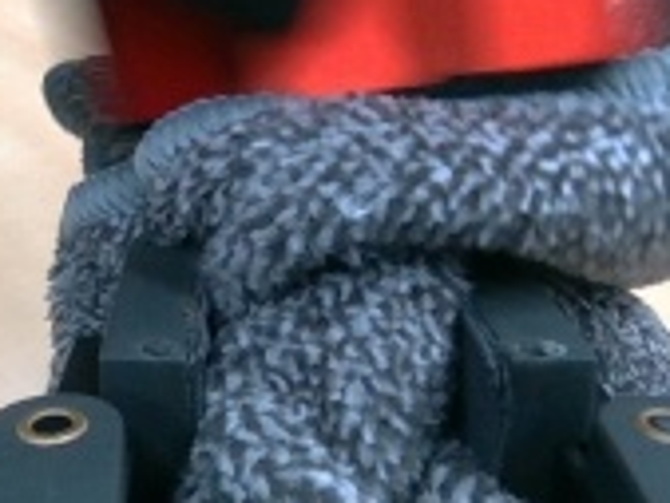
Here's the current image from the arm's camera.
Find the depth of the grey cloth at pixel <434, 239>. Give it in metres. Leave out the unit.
0.083
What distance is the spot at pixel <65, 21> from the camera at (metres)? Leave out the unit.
0.379
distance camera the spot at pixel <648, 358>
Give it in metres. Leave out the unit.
0.096
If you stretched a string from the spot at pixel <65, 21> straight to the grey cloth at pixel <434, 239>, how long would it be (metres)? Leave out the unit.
0.341
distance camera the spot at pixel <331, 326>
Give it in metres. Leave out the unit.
0.081
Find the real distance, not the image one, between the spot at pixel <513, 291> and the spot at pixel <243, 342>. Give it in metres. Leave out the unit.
0.026
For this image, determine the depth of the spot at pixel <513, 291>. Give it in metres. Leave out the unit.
0.085
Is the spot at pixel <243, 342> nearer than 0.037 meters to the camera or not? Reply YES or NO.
NO
